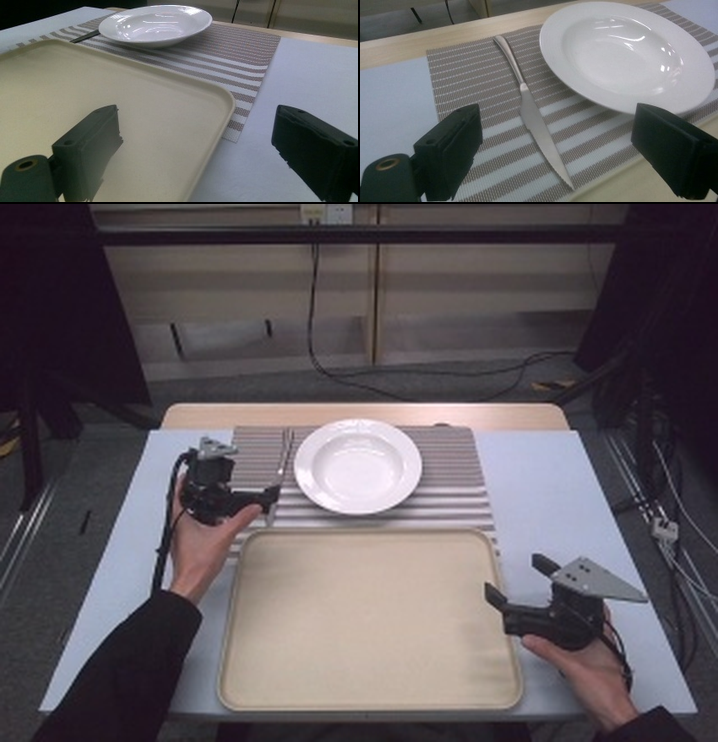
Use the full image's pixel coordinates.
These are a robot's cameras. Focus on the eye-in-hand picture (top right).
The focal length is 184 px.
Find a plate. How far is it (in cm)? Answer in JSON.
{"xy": [625, 55], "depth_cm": 26.5}
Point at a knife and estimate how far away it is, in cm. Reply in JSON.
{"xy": [532, 113], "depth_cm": 20.2}
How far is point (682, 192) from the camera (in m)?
0.066
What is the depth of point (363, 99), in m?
0.202
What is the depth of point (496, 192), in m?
0.156
